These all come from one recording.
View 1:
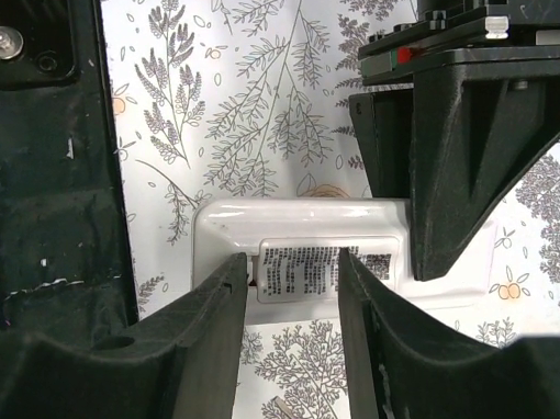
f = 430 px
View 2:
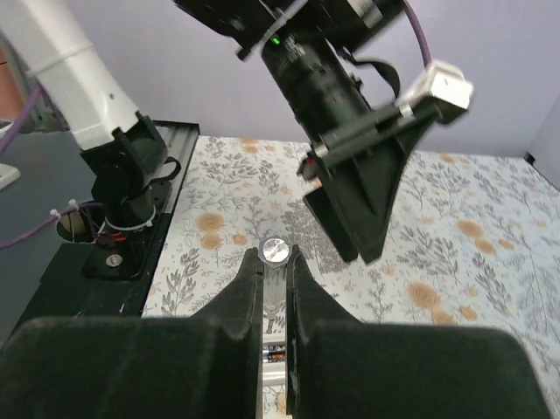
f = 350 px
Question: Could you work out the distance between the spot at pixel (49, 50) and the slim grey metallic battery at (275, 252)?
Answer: About 0.32 m

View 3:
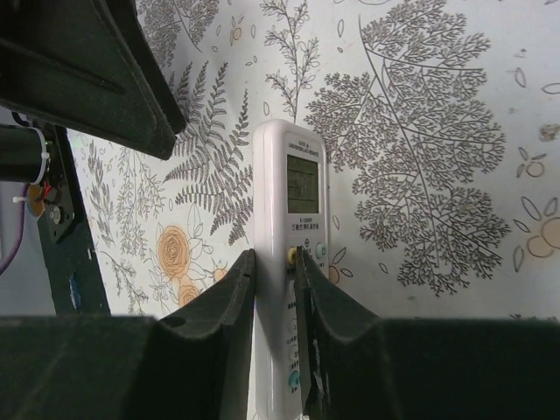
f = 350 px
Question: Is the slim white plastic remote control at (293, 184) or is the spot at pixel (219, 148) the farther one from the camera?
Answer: The spot at pixel (219, 148)

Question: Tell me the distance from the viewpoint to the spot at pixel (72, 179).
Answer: About 0.36 m

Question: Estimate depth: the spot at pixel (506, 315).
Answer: About 0.13 m

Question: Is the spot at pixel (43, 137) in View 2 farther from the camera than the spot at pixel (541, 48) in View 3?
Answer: Yes

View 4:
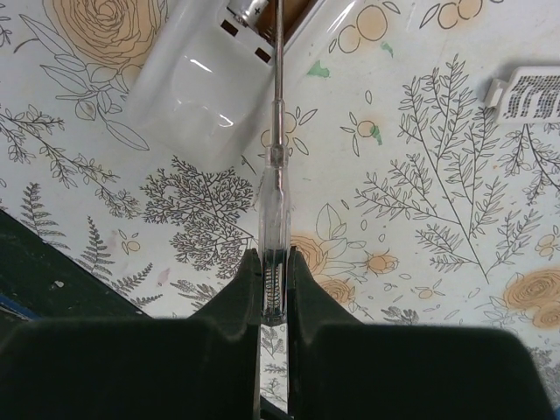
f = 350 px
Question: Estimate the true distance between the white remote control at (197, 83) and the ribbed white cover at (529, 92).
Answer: About 0.14 m

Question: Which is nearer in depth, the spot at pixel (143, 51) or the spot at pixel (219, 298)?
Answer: The spot at pixel (219, 298)

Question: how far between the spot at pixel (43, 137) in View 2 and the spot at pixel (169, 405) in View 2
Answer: About 0.76 m

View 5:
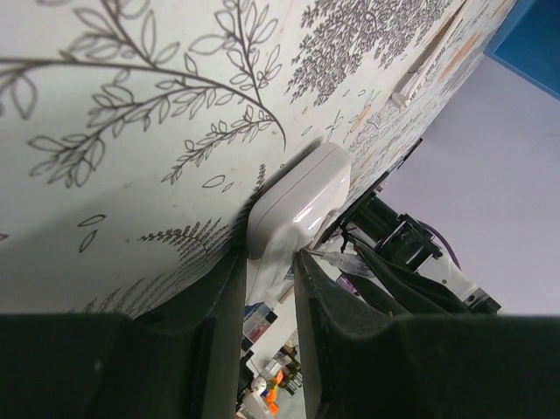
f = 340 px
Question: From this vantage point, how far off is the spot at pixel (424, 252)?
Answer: About 0.52 m

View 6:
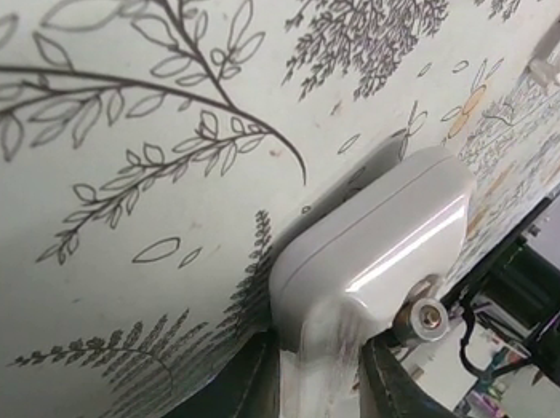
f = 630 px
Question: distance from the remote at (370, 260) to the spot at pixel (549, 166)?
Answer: About 0.34 m

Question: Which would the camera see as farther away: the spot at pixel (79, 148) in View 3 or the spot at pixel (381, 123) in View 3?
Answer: The spot at pixel (79, 148) in View 3

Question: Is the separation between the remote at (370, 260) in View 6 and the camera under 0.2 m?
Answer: Yes

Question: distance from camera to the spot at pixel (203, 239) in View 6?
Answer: About 0.10 m

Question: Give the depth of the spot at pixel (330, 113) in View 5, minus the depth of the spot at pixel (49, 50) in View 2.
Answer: -0.19 m

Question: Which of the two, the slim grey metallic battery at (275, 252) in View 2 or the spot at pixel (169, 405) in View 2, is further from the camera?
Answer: The slim grey metallic battery at (275, 252) in View 2

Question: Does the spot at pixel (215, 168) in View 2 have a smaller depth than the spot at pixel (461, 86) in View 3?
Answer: No

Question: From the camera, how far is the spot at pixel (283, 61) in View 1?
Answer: About 0.27 m

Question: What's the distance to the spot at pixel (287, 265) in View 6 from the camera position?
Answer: About 0.12 m

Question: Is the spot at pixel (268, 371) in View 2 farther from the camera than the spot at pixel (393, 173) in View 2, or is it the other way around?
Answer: The spot at pixel (268, 371) in View 2

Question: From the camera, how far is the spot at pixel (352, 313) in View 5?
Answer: About 0.08 m

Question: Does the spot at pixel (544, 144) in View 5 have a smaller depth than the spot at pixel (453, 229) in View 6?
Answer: No

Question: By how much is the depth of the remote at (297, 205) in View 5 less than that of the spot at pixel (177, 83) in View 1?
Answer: 0.13 m

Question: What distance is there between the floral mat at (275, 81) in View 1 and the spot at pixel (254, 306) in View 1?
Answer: About 0.16 m

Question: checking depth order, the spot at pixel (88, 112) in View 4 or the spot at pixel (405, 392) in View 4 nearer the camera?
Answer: The spot at pixel (405, 392) in View 4

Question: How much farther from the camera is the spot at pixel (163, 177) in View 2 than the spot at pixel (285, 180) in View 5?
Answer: 0.39 m

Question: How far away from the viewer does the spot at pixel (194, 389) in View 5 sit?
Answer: About 0.06 m

